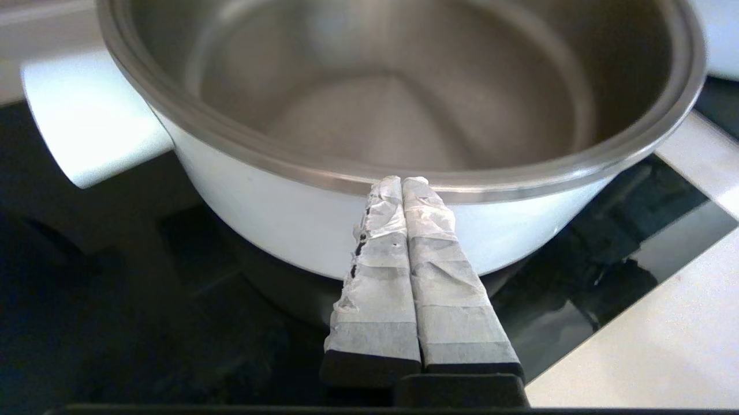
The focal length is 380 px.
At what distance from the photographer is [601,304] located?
0.246 metres

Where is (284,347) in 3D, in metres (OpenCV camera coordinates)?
(-0.047, 0.074, 0.205)

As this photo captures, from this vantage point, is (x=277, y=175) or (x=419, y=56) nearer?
(x=277, y=175)

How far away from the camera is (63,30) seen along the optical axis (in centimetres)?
32.1

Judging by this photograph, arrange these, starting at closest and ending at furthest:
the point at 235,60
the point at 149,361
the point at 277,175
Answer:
the point at 277,175 < the point at 149,361 < the point at 235,60

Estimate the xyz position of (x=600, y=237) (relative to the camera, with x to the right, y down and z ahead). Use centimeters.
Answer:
(16.7, 1.9, 27.3)

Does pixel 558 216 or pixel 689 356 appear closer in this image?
pixel 558 216

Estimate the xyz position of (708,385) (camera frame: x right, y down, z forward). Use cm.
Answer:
(20.8, 10.7, 23.1)

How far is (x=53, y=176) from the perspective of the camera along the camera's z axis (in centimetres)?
24.3

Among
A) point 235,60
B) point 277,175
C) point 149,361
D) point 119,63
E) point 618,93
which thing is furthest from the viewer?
point 235,60

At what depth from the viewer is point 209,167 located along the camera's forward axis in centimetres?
16.2

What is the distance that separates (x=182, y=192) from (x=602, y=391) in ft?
0.942

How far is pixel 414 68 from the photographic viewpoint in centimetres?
32.3

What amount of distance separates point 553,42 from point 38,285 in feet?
1.237

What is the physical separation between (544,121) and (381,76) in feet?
0.444

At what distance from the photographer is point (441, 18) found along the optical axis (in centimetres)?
32.8

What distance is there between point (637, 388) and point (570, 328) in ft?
0.160

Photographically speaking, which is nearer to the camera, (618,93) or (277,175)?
(277,175)

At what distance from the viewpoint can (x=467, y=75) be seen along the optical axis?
1.029ft

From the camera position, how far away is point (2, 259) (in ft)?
0.694

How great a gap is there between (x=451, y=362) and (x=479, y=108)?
0.261 meters

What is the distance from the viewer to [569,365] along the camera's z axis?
22.5cm
